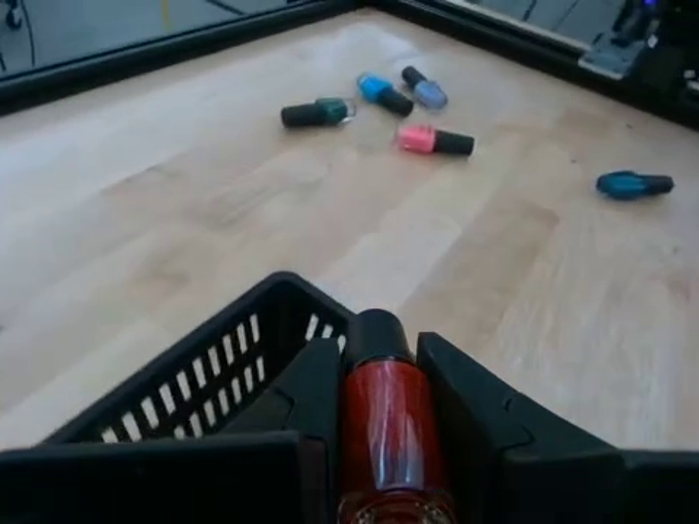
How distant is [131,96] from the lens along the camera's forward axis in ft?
1.20

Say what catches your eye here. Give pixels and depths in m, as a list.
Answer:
- red nail polish bottle (385, 425): 0.075 m

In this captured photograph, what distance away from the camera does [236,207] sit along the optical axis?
290 mm

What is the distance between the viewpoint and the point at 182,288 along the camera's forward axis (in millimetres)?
236

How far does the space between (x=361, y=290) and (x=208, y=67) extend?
0.944 ft

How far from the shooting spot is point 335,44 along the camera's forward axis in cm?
51.8

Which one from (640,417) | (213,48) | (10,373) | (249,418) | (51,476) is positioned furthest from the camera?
(213,48)

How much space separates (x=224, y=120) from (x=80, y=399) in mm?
243

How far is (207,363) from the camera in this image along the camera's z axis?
16.2 centimetres

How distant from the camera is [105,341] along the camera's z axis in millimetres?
205

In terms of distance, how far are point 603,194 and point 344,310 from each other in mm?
299

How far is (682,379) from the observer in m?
0.25

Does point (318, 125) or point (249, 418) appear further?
point (318, 125)

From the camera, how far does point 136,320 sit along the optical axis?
0.22 meters

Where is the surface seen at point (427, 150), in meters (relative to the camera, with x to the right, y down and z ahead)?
(0.061, -0.087, 0.372)

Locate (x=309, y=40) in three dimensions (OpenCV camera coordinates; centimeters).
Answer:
(-4.4, -24.1, 51.2)

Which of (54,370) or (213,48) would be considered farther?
(213,48)
